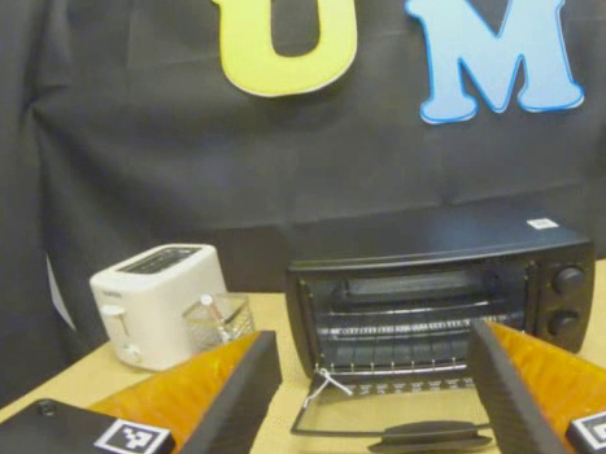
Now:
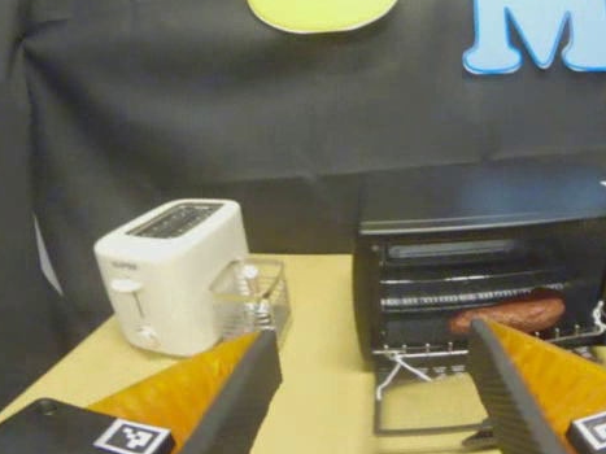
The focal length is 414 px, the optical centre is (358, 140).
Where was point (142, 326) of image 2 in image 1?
[127, 344]
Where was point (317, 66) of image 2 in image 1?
[285, 124]
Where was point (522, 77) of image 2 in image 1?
[478, 122]
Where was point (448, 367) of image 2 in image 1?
[373, 385]
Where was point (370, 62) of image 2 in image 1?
[334, 118]
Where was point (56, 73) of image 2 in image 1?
[61, 133]
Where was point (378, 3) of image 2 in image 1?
[335, 65]
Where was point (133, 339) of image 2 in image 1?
[121, 355]
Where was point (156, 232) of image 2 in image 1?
[143, 270]
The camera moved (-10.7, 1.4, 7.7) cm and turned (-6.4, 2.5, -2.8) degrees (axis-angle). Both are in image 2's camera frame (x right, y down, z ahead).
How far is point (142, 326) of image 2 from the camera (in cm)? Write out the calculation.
In image 1: (127, 344)
Lens distortion: too large to triangulate
Depth ≈ 40.2 cm
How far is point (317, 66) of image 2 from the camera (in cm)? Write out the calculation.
In image 1: (285, 124)
Lens distortion: too large to triangulate
Depth ≈ 75.1 cm
